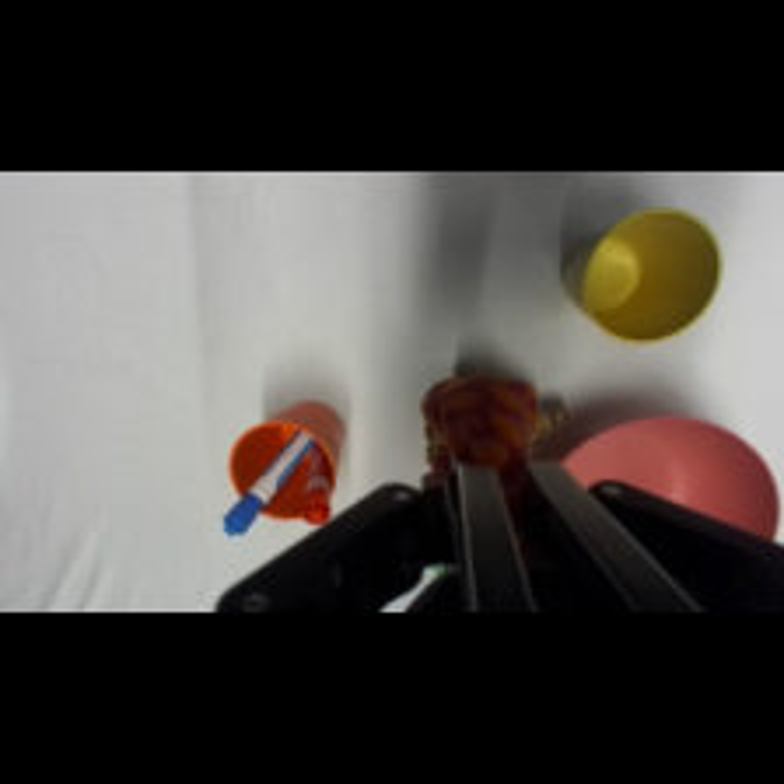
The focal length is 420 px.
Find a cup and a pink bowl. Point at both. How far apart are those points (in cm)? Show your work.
Cup: pixel (652, 274), depth ≈ 30.6 cm
Pink bowl: pixel (701, 467), depth ≈ 34.2 cm
Offset in the image plane ≈ 15.8 cm
Depth offset = 34.2 - 30.6 = 3.6 cm
Distance = √(offset in the image plane² + depth offset²) = √(15.8² + 3.6²) = 16.2 cm
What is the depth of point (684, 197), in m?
0.309
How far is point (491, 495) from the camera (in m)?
0.102
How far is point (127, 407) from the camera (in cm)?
39.0
